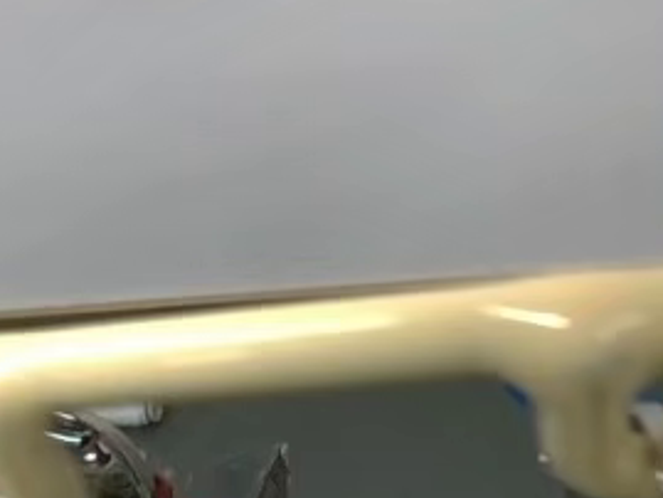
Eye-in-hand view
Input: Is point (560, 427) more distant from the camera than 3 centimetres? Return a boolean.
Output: True
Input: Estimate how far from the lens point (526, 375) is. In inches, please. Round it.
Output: About 2 inches.
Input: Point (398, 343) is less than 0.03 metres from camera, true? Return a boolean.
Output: False
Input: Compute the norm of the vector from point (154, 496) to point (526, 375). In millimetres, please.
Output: approx 38 millimetres
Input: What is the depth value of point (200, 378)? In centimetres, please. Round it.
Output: It's roughly 6 centimetres from the lens.
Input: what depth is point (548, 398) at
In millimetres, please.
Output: 60 millimetres, roughly.
